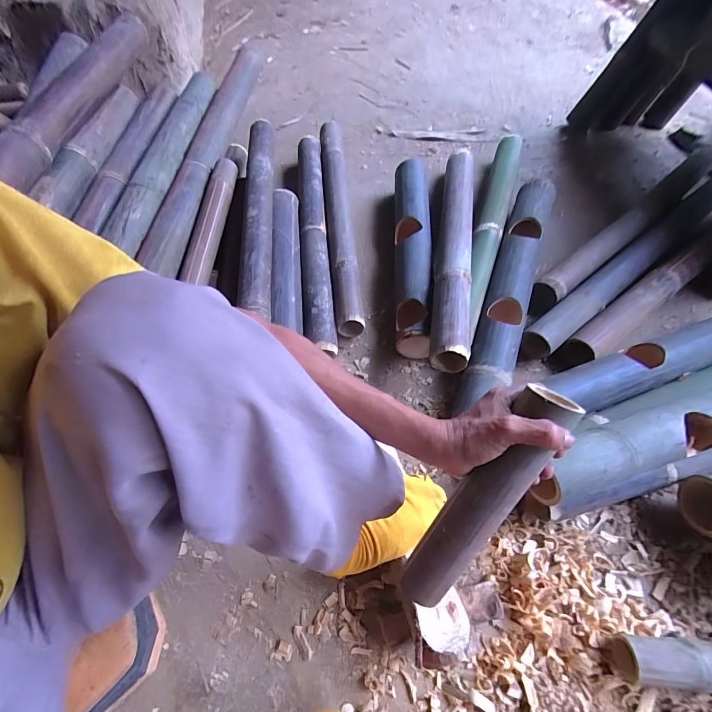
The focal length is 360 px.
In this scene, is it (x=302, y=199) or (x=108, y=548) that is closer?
(x=108, y=548)

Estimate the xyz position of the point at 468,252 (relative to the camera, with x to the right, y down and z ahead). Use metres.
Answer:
(0.206, -0.188, 0.706)

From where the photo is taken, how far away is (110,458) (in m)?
0.147

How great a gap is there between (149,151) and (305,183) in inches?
13.61

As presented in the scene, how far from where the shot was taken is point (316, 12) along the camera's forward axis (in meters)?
1.710

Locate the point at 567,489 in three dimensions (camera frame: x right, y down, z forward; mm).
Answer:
(266, 173, 465)

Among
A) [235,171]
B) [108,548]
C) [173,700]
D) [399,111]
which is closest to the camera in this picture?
[108,548]

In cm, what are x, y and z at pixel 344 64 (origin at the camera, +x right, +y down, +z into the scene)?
(-5.4, -111.3, 148.1)

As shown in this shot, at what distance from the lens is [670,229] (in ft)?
2.537

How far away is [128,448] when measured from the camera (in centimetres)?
14.9

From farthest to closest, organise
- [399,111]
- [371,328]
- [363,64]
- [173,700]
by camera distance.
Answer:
[363,64]
[399,111]
[371,328]
[173,700]

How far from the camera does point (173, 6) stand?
1311 mm

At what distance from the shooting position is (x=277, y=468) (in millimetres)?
213

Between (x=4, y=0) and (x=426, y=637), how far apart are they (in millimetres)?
1771

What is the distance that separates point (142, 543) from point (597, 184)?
1.097m

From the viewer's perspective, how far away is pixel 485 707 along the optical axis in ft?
1.399

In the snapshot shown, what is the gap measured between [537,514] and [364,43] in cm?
174.8

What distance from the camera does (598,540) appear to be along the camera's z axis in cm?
54.0

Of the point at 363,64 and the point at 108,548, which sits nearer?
the point at 108,548

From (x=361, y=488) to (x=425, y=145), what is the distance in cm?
104.4

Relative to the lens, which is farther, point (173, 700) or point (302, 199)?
point (302, 199)

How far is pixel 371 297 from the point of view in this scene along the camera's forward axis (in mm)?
778

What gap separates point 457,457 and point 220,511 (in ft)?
0.683
